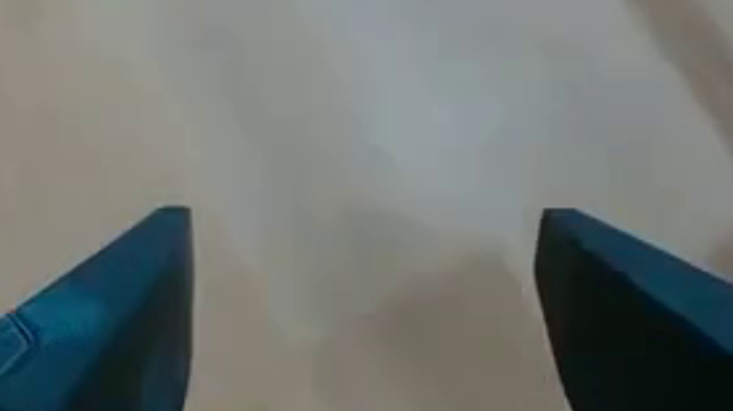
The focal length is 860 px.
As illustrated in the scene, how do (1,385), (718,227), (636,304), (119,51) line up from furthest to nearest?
(119,51)
(718,227)
(636,304)
(1,385)

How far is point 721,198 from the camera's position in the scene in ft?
0.500

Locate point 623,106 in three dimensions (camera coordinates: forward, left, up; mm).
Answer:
(155, -45, 18)

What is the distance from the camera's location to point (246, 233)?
170 mm

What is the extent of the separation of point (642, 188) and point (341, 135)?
55 millimetres

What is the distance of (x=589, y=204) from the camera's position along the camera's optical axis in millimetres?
157

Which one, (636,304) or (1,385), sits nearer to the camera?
(1,385)

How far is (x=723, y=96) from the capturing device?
15.2 centimetres

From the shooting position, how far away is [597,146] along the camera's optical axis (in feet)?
0.513

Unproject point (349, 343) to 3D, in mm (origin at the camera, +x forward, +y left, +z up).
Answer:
(166, 4, -25)

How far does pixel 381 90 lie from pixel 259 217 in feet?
0.112

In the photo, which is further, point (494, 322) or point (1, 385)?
point (494, 322)

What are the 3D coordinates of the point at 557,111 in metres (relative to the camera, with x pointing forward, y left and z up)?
(0.158, -0.034, 0.017)

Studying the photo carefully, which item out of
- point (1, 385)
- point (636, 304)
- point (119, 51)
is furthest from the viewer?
point (119, 51)

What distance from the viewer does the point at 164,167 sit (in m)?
0.173

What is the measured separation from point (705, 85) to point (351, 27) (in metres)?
0.064

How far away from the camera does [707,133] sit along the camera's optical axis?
153mm

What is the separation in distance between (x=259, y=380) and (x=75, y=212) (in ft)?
0.170

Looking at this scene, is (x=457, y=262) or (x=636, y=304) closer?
(x=636, y=304)

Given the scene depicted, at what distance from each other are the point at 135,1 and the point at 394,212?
6.9 cm

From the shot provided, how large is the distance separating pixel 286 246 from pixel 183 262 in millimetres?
74

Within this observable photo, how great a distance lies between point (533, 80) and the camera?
158 mm

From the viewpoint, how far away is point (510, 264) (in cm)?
16.0
